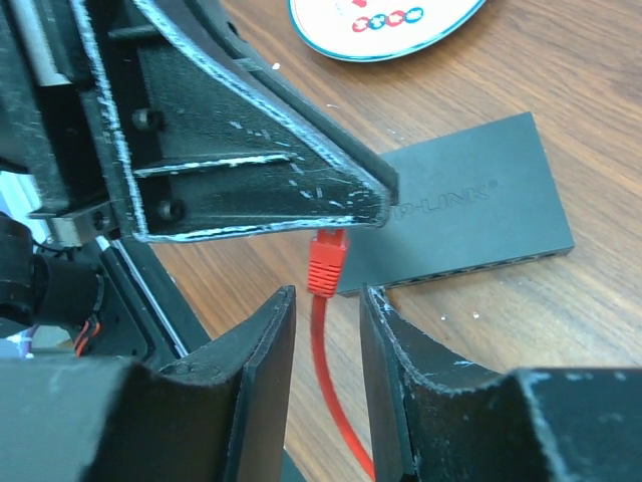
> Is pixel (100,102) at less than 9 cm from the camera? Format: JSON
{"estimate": false}
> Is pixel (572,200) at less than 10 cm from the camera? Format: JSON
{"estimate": false}
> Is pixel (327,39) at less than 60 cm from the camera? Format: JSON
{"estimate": true}
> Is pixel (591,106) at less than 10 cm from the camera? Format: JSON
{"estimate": false}
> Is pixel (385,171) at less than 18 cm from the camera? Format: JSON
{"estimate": true}
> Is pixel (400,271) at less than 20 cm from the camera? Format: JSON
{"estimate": false}
